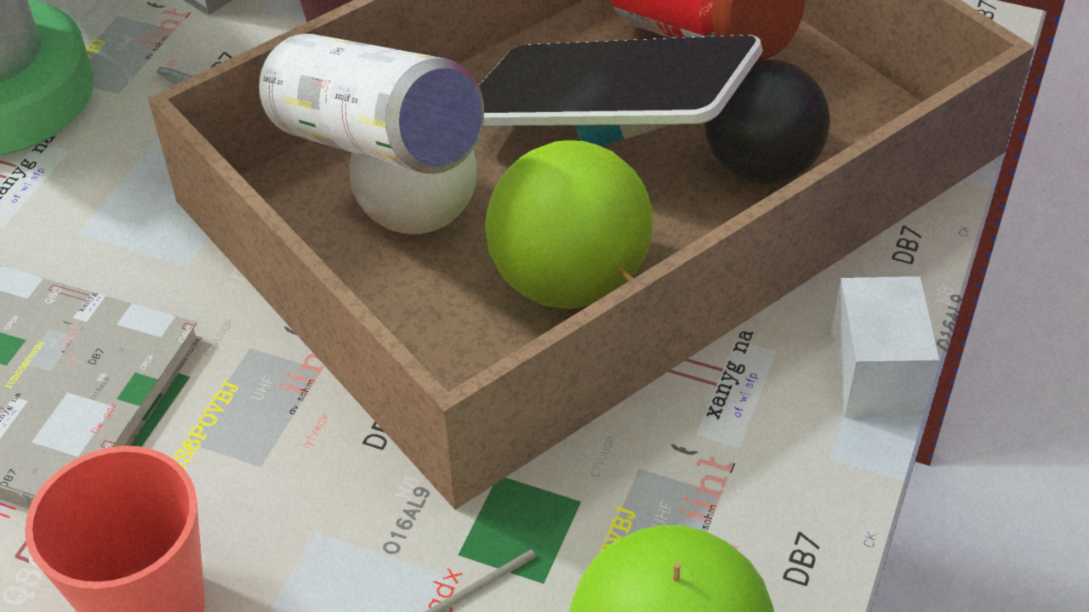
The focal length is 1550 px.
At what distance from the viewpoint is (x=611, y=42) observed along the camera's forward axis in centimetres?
85.6

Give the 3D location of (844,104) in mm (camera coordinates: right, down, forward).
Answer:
(172, -116, 890)

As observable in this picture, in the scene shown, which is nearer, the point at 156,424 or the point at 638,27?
the point at 156,424

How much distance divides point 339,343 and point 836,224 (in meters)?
0.26

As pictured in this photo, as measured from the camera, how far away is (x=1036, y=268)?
1.98 metres

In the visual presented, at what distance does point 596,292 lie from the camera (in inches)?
29.73

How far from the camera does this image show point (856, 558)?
0.69m

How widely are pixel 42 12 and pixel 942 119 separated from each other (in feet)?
1.69

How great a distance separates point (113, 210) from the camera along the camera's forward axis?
2.781 feet

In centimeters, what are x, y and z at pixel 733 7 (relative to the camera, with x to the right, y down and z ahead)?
(10.2, -16.0, 83.2)

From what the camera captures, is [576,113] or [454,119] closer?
[454,119]

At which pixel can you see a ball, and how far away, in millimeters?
(771,124), 799 millimeters

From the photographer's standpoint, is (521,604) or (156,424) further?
(156,424)

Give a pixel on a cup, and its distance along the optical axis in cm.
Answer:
(120, 533), 67.6 cm

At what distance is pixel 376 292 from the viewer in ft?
2.62

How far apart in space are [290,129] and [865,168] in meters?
0.29

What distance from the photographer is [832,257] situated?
806mm

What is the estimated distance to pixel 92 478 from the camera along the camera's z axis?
2.137ft

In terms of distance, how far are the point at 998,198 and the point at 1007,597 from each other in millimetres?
467
